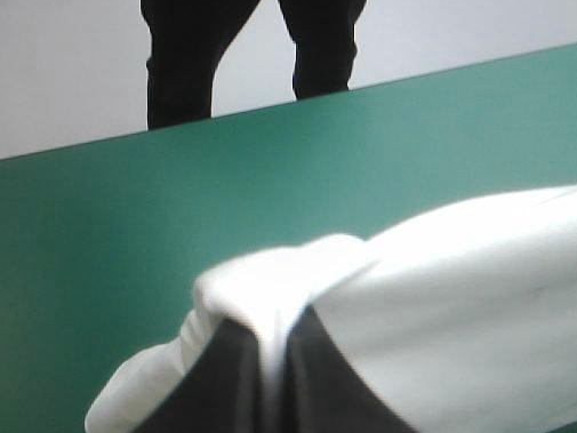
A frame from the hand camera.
Farther one, the surface at [223, 109] or the surface at [437, 187]? the surface at [223, 109]
Does the gap between the lens and the surface at [173, 243] exceed 80 cm? no
Say how far the surface at [504, 105] is from the surface at [26, 251]. 55.3 cm
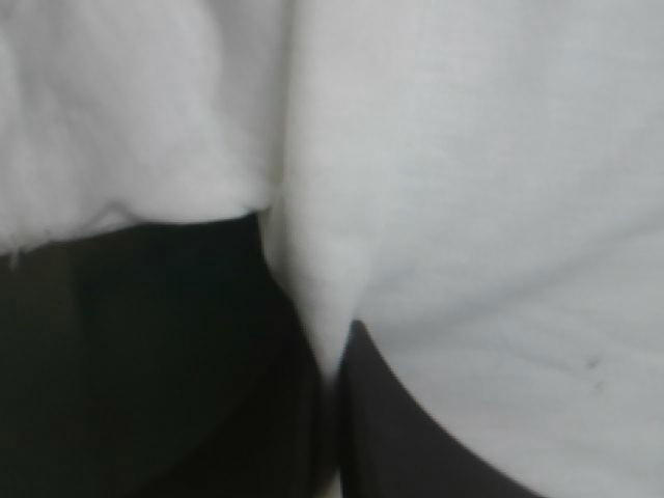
Does the gap between the lens and the surface at [146, 445] exceed 7 cm? yes
Say how far the surface at [99, 38] is from the surface at [146, 445]. 9.4 cm
